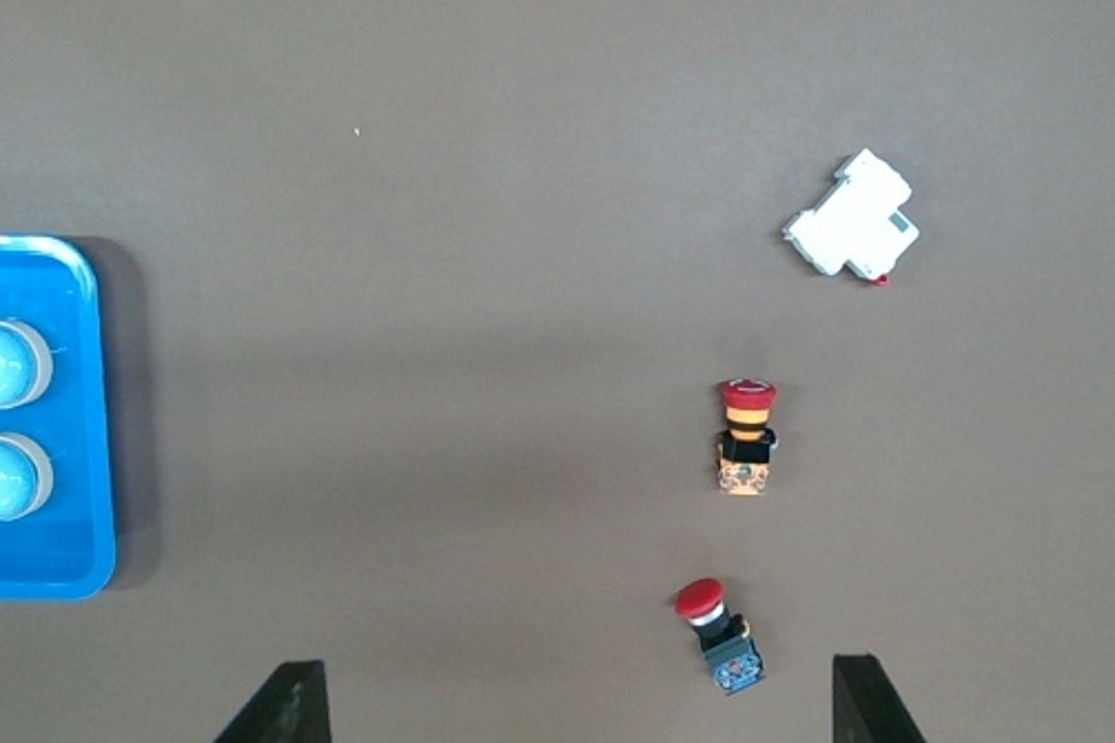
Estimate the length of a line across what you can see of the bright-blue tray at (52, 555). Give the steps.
Actual size ≈ 26.4 cm
Opposite edges: (18, 236), (18, 597)
Size in pixels = 597 - 236 = 361 px
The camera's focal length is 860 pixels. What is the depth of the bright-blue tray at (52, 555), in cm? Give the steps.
Depth = focal length * actual size / size in pixels = 860 * 26.4 / 361 = 62.9 cm
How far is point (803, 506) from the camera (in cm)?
63.2
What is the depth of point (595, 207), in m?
0.60
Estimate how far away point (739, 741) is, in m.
0.66
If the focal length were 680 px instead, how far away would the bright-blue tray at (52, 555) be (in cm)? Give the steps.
Depth = focal length * actual size / size in pixels = 680 * 26.4 / 361 = 49.7 cm
